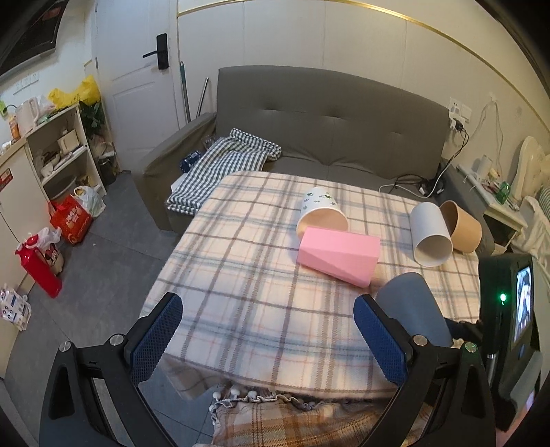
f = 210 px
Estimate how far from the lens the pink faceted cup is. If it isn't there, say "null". ~23.2 centimeters
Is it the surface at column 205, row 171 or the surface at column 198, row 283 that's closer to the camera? The surface at column 198, row 283
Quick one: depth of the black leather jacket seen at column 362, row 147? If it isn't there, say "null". null
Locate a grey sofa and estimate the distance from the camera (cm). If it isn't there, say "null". column 329, row 120, 81.0 centimeters
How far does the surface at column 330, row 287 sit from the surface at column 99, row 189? ~177.9 centimeters
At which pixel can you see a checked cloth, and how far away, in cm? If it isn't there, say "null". column 223, row 165, 77.7 centimeters
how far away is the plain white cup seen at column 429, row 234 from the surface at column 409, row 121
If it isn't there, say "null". ~78.3 centimeters
